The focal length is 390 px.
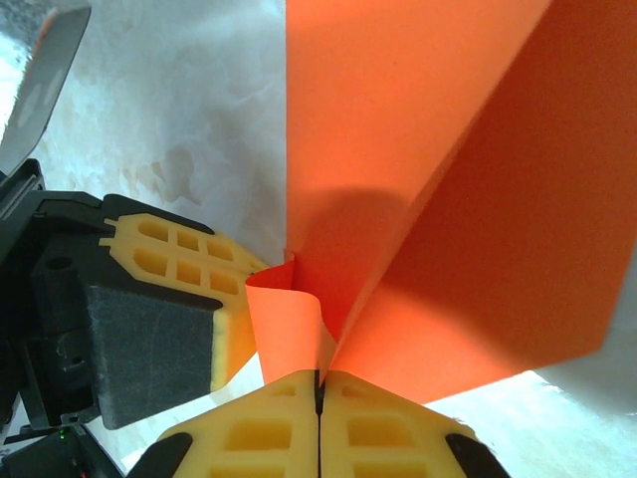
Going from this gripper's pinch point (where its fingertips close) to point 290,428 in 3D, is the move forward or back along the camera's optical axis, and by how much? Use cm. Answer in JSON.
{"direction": "back", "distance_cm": 2.6}

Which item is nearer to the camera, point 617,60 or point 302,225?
point 617,60

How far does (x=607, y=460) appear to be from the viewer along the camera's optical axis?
0.089 metres

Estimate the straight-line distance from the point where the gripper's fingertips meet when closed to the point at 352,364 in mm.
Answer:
41

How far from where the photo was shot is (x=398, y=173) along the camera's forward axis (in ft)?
0.358

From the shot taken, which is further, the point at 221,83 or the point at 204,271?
the point at 221,83

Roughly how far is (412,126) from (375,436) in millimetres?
75

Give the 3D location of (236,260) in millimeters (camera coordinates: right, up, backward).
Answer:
(-30, -6, -141)

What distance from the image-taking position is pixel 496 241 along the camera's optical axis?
9.5 centimetres

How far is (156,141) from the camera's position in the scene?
194 millimetres

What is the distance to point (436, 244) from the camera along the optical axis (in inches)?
4.15

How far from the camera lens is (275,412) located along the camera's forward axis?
7.2 cm

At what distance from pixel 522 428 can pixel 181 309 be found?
0.315 ft

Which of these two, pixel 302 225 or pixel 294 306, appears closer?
pixel 294 306

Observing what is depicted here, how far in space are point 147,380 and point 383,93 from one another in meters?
0.109

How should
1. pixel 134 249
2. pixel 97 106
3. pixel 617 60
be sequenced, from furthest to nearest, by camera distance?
pixel 97 106, pixel 134 249, pixel 617 60

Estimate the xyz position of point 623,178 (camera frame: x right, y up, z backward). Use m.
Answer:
(0.060, 0.013, -0.077)

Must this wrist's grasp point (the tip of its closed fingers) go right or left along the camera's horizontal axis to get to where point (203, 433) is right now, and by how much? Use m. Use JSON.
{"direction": "left", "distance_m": 0.020}

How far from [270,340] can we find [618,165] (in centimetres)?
9.6

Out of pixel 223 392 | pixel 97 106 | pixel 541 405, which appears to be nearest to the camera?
pixel 541 405

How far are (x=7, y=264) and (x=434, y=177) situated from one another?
108mm

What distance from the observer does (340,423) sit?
0.068m

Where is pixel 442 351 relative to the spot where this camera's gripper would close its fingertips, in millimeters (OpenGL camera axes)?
(34, 5, -17)

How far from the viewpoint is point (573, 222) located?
83mm

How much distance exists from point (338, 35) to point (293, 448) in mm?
107

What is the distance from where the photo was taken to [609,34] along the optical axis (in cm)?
7.4

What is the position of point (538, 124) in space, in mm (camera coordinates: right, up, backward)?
(48, 26, -84)
